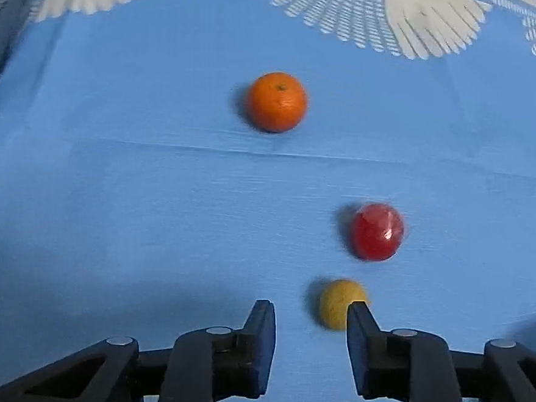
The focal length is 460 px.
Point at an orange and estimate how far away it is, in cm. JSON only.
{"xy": [277, 97], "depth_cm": 27.2}
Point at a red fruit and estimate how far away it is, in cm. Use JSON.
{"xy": [378, 224], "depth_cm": 25.5}
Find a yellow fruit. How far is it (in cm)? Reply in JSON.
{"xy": [338, 290], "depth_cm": 23.1}
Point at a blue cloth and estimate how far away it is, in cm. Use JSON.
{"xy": [121, 199], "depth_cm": 23.7}
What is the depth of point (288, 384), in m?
0.216
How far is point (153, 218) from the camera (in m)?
0.238
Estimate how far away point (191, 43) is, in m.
0.312
